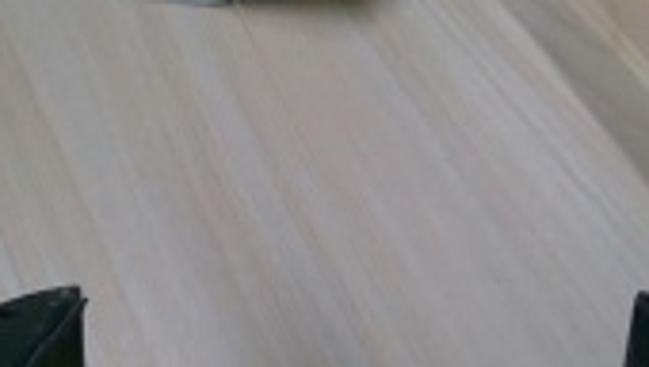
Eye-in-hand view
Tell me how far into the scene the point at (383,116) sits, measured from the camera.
20.6 centimetres
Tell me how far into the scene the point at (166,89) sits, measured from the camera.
21.8 centimetres
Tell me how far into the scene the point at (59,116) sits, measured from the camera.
21.7 centimetres
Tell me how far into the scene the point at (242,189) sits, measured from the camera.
20.1 centimetres
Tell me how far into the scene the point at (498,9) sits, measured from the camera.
21.8 centimetres
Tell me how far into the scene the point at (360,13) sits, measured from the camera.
22.2 centimetres
